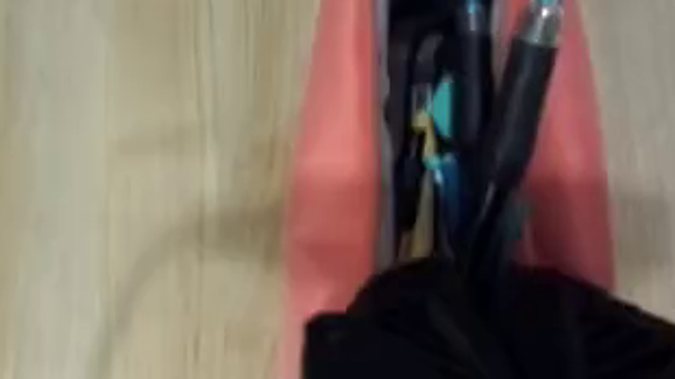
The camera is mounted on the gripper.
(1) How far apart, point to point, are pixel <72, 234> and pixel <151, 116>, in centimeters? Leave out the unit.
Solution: 5.6
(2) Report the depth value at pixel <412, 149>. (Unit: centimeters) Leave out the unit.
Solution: 22.4
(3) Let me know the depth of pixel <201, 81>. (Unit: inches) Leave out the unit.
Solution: 12.4
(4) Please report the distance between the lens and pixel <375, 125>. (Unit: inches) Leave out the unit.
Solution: 8.7
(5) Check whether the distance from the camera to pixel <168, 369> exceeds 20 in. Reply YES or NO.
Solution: NO.
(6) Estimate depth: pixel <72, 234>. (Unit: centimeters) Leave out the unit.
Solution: 30.8
